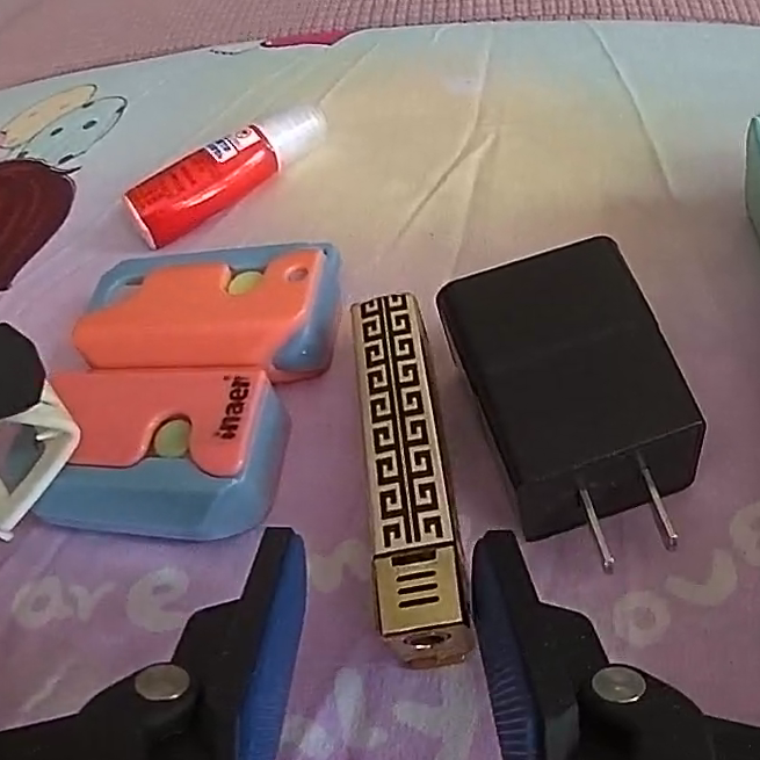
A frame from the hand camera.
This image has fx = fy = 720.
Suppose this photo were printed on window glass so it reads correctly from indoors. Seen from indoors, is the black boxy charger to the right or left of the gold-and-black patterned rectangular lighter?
Right
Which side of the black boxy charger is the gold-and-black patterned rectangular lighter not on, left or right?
Right
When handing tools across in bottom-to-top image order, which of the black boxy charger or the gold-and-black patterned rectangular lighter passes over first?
The gold-and-black patterned rectangular lighter
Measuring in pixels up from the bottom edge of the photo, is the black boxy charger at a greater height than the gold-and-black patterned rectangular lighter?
Yes
